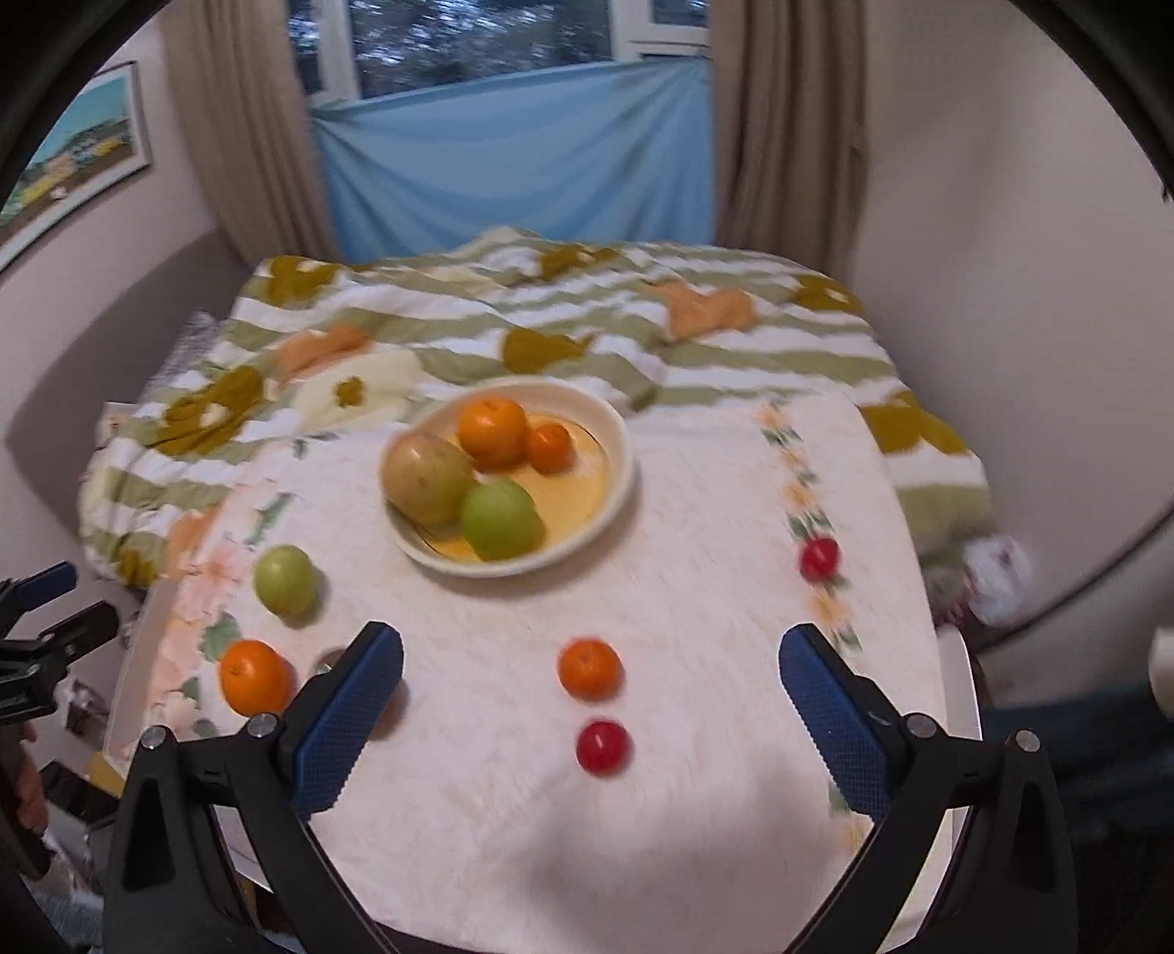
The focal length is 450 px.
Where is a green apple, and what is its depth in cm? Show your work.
Pixel: (499, 518)
Endpoints: (462, 532), (535, 508)
Size in the image = sqrt((535 - 462)**2 + (532 - 508)**2) = 77 px
Real size ~ 5.2 cm
Distance = focal length * real size / size in the image = 450 * 5.2 / 77 = 30.4 cm
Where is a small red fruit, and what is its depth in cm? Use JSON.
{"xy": [601, 750], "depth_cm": 21.2}
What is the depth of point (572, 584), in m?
0.305
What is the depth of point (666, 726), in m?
0.239
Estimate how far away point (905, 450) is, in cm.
48.1
